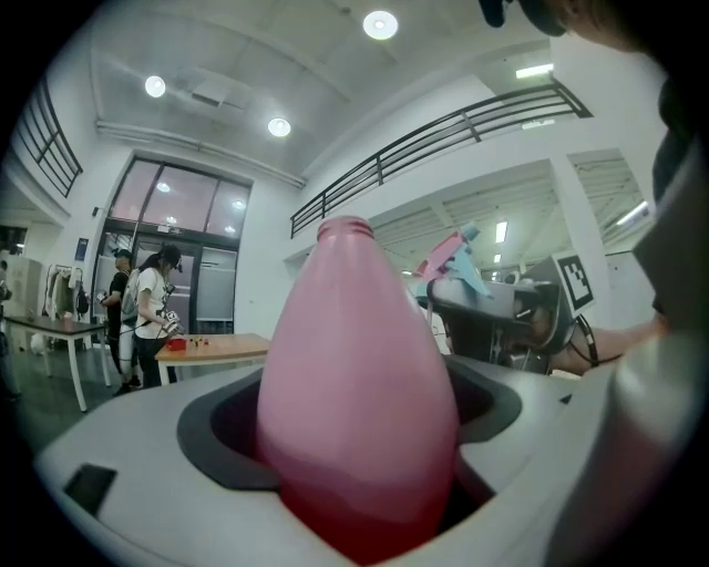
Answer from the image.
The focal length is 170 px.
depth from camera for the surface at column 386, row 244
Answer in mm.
3310 mm.

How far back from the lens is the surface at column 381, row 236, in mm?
2965 mm.

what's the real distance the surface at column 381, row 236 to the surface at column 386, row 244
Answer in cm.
38.0 cm.

